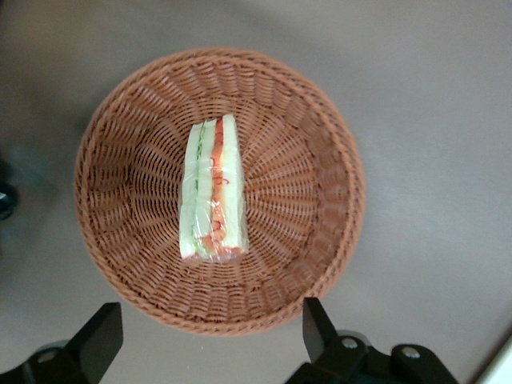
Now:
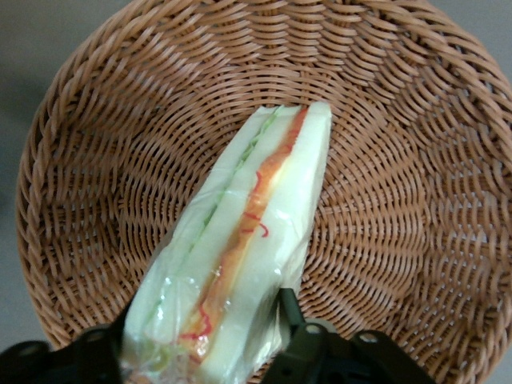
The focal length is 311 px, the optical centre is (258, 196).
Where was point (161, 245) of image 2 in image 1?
[158, 210]
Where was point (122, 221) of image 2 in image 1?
[133, 198]
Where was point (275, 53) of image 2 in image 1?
[214, 91]
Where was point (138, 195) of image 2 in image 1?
[141, 181]
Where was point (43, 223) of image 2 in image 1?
[89, 198]
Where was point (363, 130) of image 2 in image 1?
[270, 132]
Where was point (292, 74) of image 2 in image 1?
[226, 102]
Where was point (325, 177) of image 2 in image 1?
[248, 160]
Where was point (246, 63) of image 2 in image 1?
[199, 98]
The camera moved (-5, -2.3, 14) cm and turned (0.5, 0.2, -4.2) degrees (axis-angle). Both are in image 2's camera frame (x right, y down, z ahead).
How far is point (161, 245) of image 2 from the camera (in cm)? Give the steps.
Match in image 1: (158, 210)
Lens distortion: small
With the camera's turn undone = (158, 210) rotated by (-0.5, -0.2, 4.2) degrees = (156, 205)
Parallax in y = 205 - 245 = -40 px
Pixels from centre = 205 - 196 = 9 px
Depth = (focal length * move down - pixels from centre * move ahead) / parallax = (311 * (-2.3) - 9 * 14) / (-40) = (-715.3 - 126) / (-40) = -841.3 / (-40) = 21.0 cm
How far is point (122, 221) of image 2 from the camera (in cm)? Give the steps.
Match in image 1: (133, 198)
Lens distortion: small
With the camera's turn undone = (133, 198) rotated by (-0.5, -0.2, 4.2) degrees = (132, 192)
Parallax in y = 192 - 221 = -29 px
Pixels from centre = 192 - 196 = -4 px
Depth = (focal length * move down - pixels from centre * move ahead) / parallax = (311 * (-2.3) - (-4) * 14) / (-29) = (-715.3 - (-56)) / (-29) = -659.3 / (-29) = 22.7 cm
